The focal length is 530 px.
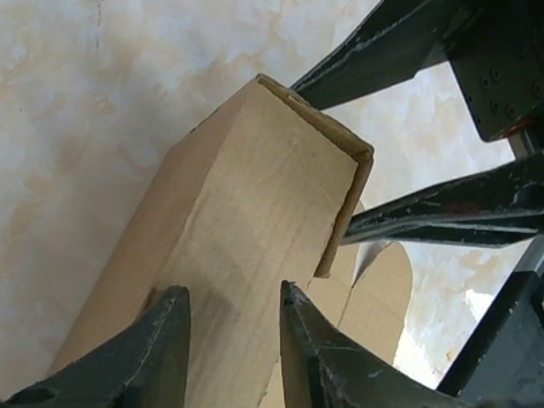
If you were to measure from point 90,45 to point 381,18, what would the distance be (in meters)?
0.126

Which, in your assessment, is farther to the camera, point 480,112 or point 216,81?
point 216,81

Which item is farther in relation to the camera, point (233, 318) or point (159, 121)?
point (159, 121)

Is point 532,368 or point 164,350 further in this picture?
point 532,368

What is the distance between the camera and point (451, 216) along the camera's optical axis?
17.1 cm

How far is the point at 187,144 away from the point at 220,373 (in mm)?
99

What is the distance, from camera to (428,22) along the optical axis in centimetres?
18.3

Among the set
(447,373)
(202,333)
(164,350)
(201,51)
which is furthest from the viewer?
(447,373)

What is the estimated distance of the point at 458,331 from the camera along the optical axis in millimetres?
383

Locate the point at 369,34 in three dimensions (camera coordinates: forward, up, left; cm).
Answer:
(18.5, 5.8, -3.3)

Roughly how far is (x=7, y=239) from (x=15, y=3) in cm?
9.7

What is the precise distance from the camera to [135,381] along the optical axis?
0.255ft

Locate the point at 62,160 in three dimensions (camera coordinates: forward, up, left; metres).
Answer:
(0.217, 0.018, 0.089)

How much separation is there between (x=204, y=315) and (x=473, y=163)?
12.38 inches

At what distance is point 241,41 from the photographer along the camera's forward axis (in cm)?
28.1

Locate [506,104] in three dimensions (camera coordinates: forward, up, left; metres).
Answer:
(0.197, 0.035, -0.084)

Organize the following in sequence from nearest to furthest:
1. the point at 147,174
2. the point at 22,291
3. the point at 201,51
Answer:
the point at 22,291
the point at 147,174
the point at 201,51

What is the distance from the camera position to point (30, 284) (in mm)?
205

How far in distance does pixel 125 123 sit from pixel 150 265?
99 millimetres

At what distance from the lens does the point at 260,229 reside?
167 millimetres

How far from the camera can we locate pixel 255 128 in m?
0.171

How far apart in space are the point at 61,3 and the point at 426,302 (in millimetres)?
285

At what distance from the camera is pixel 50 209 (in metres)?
0.212
